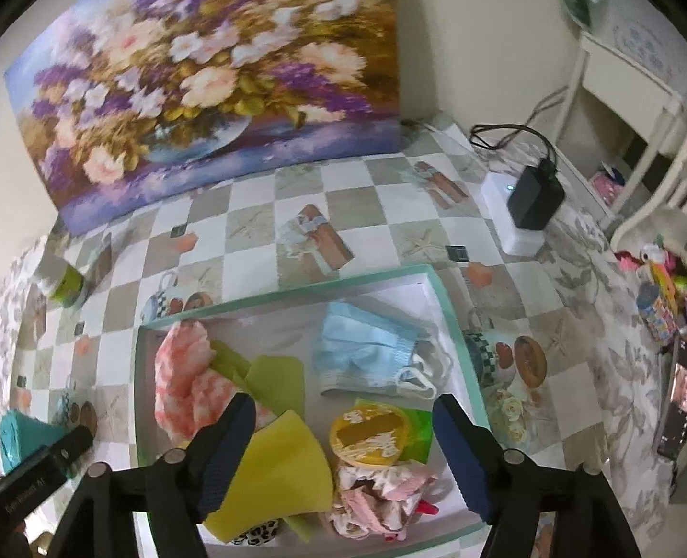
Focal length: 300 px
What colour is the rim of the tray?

Pale green

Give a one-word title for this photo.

Sorting

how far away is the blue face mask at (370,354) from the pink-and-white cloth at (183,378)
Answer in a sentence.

From the pink-and-white cloth at (183,378) to the blue face mask at (370,354) it is 15 cm.

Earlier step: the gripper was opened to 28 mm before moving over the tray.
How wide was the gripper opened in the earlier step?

The gripper was opened to 28 mm.

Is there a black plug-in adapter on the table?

Yes, a black adapter is plugged into a white power strip on the table.

